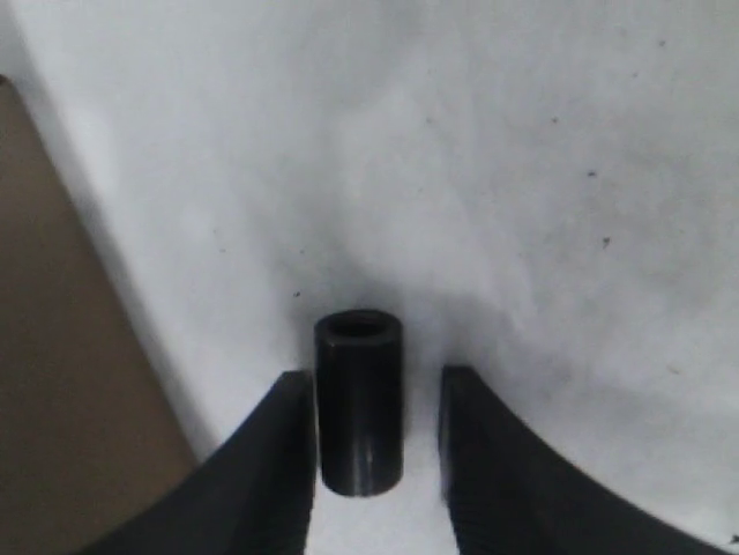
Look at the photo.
[request] does the surface at [148, 230] exceed 33 centimetres in distance from the camera
(yes/no)
[reply] No.
[request] If I'm looking through this camera, how far away is the surface at [402, 416]?
[reply] 11.9 centimetres.
[request] What is the direct line distance between the surface at [575, 368] and the surface at [402, 416]?
[reply] The distance is about 3.7 centimetres.
[request] Does the surface at [96, 238] or the surface at [311, 34] sit farther from the camera?
[reply] The more distant is the surface at [96, 238].
[request] Say how far the surface at [509, 184] is from the surface at [148, 230].
[reply] Roughly 8.6 centimetres in a straight line.
[request] Between the surface at [427, 54] and the surface at [96, 238], how far is it?
[reply] Approximately 9.0 centimetres.
